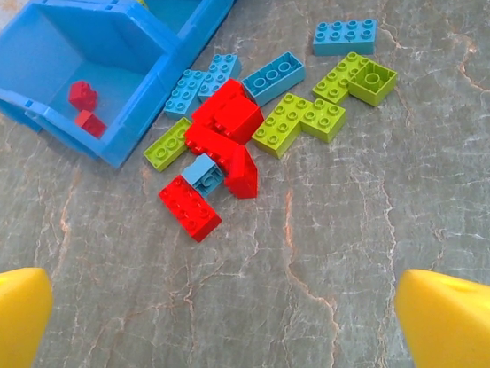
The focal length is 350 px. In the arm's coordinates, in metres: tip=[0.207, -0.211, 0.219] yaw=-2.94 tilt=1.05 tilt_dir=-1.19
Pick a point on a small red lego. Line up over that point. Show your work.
Small red lego: pixel (198, 217)
Going straight down, the gripper lands at: (310, 346)
Error right in the picture ≈ -0.086 m
Error up in the picture ≈ 0.107 m
Picture right, in the arm's axes = (cos(yaw), sin(yaw)) = (cos(-2.94), sin(-2.94)) = (-0.980, -0.200)
Picture up, in the arm's axes = (-sin(yaw), cos(yaw)) = (0.200, -0.980)
Move = error right × picture right + error up × picture up = -0.086 × (-0.980, -0.200) + 0.107 × (0.200, -0.980) = (0.106, -0.088) m
Target = tip + move = (0.207, -0.211) + (0.106, -0.088) = (0.313, -0.299) m
Distance to move = √(0.106² + (-0.088)²) = 0.138 m
Lined up before moving (within 0.02 m)? 0.138 ≥ 0.02, so no
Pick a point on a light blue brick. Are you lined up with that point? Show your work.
Light blue brick: pixel (272, 80)
Going straight down, the gripper lands at: (310, 346)
Error right in the picture ≈ -0.001 m
Error up in the picture ≈ 0.253 m
Picture right, in the arm's axes = (cos(yaw), sin(yaw)) = (cos(-2.94), sin(-2.94)) = (-0.980, -0.200)
Picture up, in the arm's axes = (-sin(yaw), cos(yaw)) = (0.200, -0.980)
Move = error right × picture right + error up × picture up = -0.001 × (-0.980, -0.200) + 0.253 × (0.200, -0.980) = (0.052, -0.248) m
Target = tip + move = (0.207, -0.211) + (0.052, -0.248) = (0.259, -0.459) m
Distance to move = √(0.052² + (-0.248)²) = 0.253 m
Lined up (within 0.02 m)? 0.253 ≥ 0.02, so no
